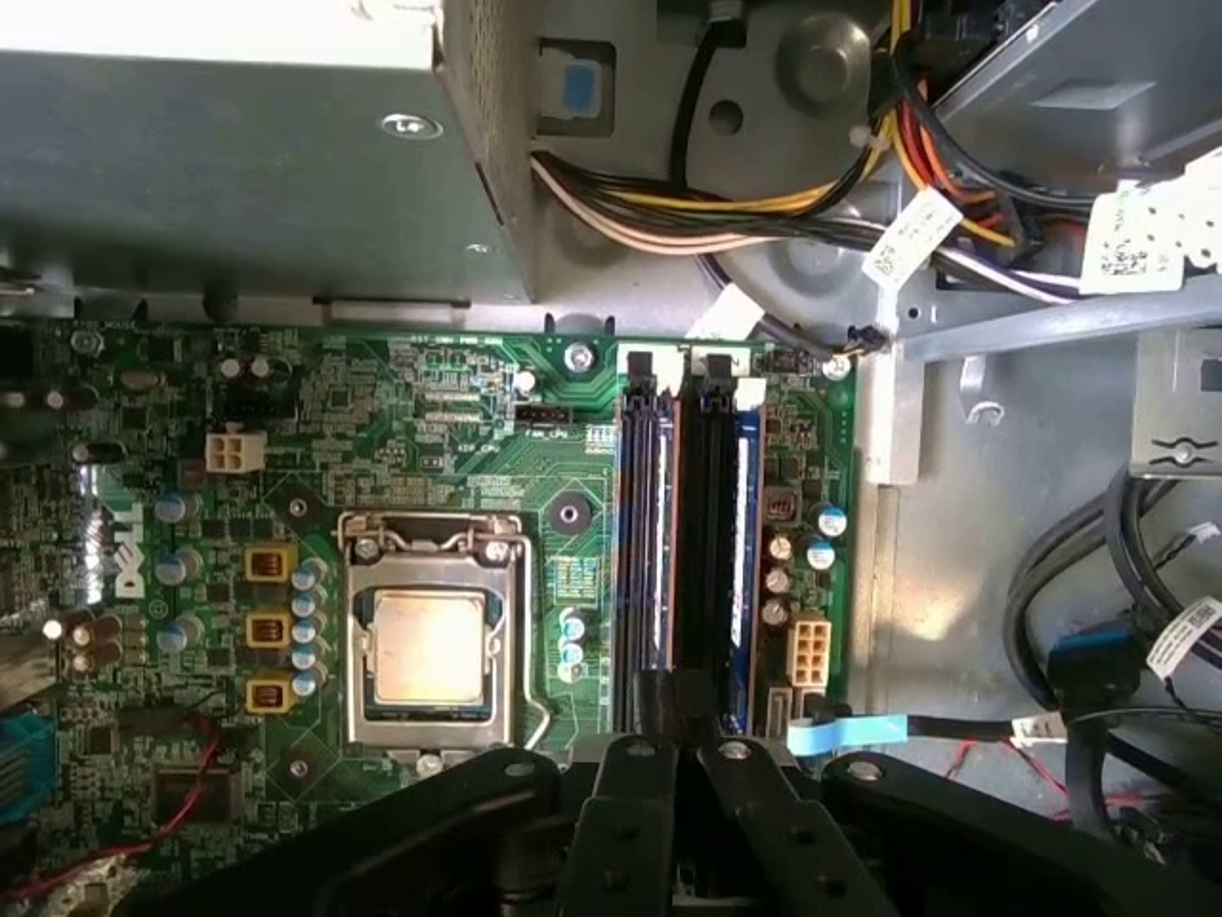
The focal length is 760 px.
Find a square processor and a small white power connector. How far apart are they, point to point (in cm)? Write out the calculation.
Square processor: pixel (436, 648), depth ≈ 20.8 cm
Small white power connector: pixel (806, 656), depth ≈ 20.9 cm
Gap in the image plane ≈ 10.3 cm
Depth gap = 20.9 − 20.8 = 0.1 cm
Straight-line distance = √(gap in the image plane² + depth gap²) = √(10.3² + 0.1²) = 10.3 cm
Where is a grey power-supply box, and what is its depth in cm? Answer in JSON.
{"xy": [212, 153], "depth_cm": 8.9}
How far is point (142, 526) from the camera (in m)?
0.207
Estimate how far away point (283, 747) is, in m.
0.213
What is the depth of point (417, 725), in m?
0.210
